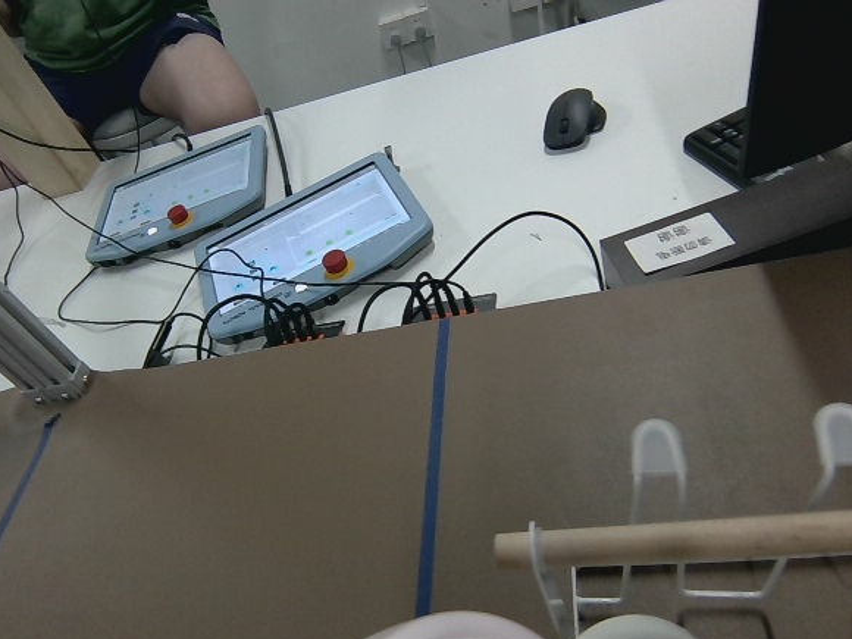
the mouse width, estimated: 7.8 cm
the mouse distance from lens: 85.5 cm
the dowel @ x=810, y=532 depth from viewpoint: 22.4 cm
